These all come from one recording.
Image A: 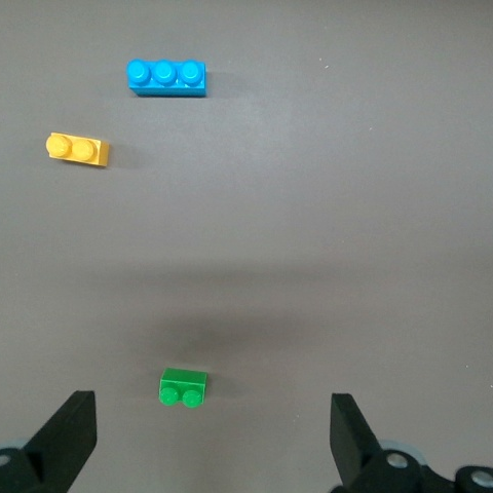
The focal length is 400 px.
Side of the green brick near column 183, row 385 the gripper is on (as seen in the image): right
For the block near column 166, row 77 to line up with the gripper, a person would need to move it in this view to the right.
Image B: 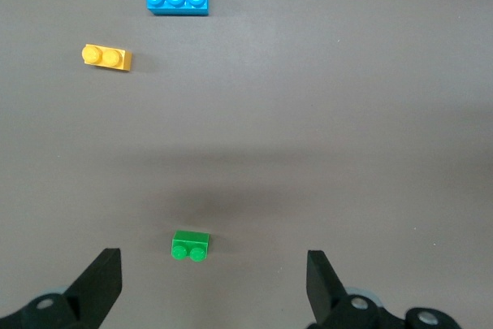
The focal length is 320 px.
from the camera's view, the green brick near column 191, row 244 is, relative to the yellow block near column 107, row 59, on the right.
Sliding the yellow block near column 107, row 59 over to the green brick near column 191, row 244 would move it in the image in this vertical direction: down.
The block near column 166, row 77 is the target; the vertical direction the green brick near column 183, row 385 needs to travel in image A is up.
